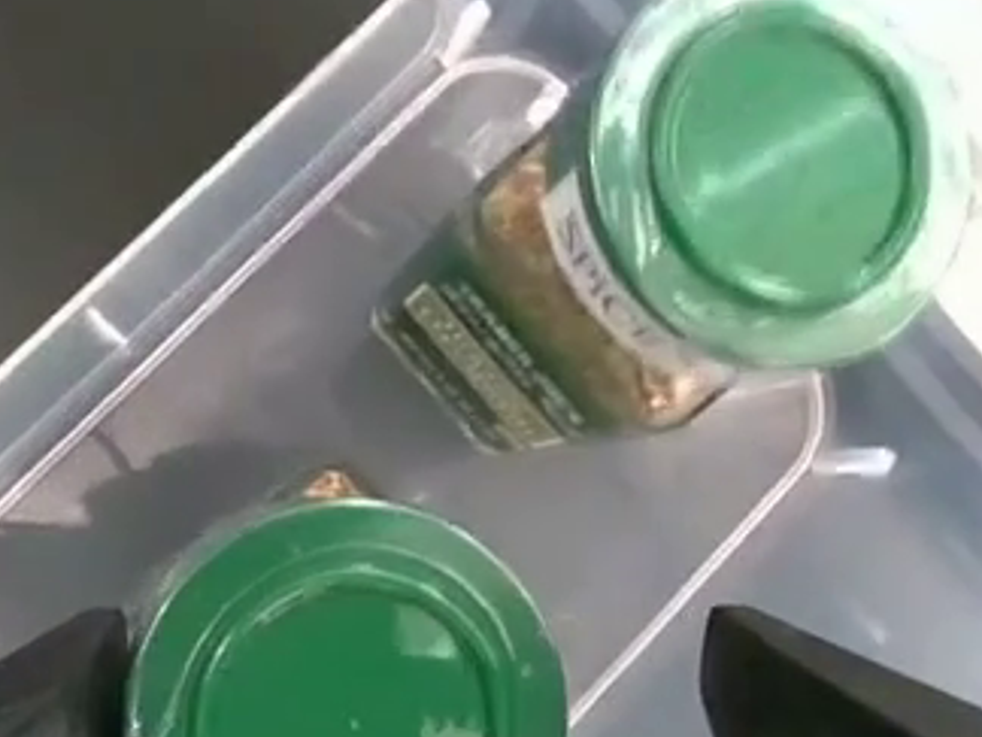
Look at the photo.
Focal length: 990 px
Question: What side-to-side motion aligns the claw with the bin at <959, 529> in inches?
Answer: 4.9 inches right

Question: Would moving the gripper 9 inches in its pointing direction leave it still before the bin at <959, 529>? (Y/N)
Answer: N

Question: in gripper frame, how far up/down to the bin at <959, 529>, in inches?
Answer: 1.1 inches down

